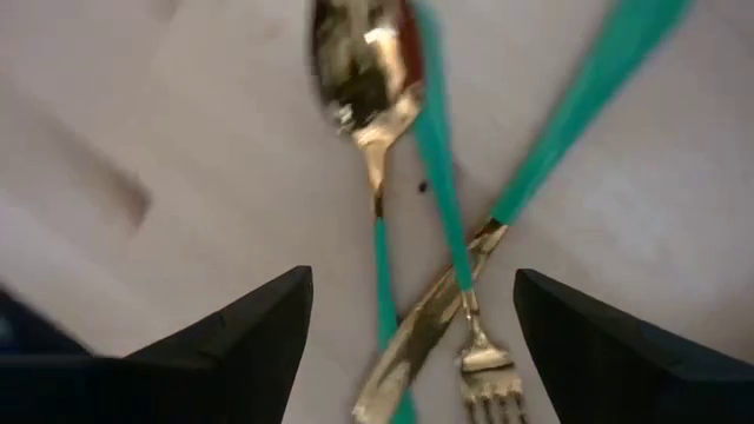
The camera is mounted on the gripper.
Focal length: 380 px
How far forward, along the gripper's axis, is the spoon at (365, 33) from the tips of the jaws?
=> The approach depth from the fingertips to the spoon at (365, 33) is about 58 mm.
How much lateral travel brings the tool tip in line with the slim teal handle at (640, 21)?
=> Seen from the wrist camera, the slim teal handle at (640, 21) is offset from the fingertips by 80 mm to the right.
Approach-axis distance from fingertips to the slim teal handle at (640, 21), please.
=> Along the tool axis, the slim teal handle at (640, 21) sits beyond the tool tip by 50 mm.
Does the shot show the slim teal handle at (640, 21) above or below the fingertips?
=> In the shot, the slim teal handle at (640, 21) is above the fingertips.
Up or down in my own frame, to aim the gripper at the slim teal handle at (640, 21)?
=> In the gripper's own frame, pointing straight at the slim teal handle at (640, 21) requires the gripper to move up.
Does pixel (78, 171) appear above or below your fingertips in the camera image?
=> Pixel (78, 171) appears above the fingertips in the camera image.
